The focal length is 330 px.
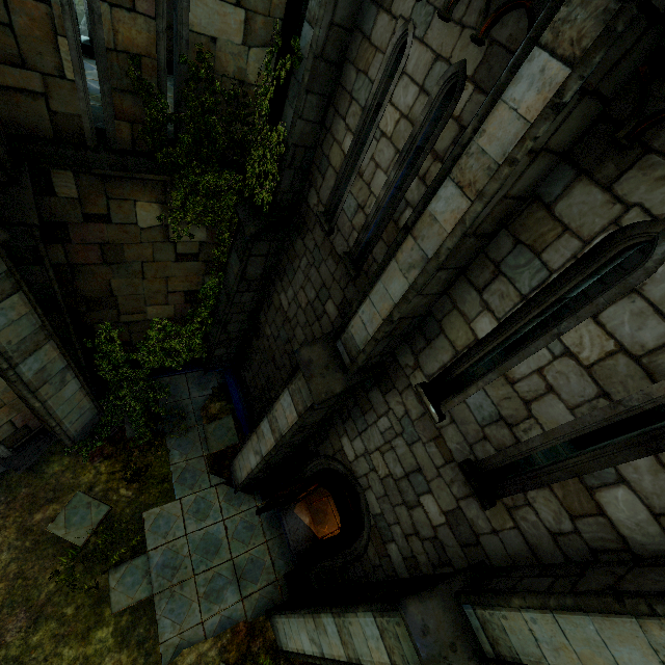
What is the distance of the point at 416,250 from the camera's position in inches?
127

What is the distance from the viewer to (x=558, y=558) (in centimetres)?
292

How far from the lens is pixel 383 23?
149 inches

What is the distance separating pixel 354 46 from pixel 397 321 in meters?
3.62

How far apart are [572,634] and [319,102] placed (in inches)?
248

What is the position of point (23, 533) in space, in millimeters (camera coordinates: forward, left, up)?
(6699, 6228, -4051)

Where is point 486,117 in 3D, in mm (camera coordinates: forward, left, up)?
(2471, -1147, 1594)

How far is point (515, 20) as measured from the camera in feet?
8.63

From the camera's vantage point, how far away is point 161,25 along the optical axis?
4211mm

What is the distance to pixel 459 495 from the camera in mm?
3779

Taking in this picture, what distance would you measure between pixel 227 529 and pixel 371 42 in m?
9.38

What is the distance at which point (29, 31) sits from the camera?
385cm

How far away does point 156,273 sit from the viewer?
709cm

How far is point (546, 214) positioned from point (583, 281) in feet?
1.96

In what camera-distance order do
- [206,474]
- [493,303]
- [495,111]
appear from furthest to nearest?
[206,474]
[493,303]
[495,111]

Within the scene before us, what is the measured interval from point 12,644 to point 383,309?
28.5 ft

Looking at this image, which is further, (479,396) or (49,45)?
(49,45)

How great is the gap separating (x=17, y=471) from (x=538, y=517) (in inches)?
375

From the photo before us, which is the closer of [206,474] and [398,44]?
[398,44]

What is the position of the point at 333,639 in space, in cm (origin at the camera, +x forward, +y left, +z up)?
(495, -1, -457)

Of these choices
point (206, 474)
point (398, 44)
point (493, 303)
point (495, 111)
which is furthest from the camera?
point (206, 474)

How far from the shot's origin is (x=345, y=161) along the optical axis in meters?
4.73

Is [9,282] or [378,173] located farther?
[9,282]
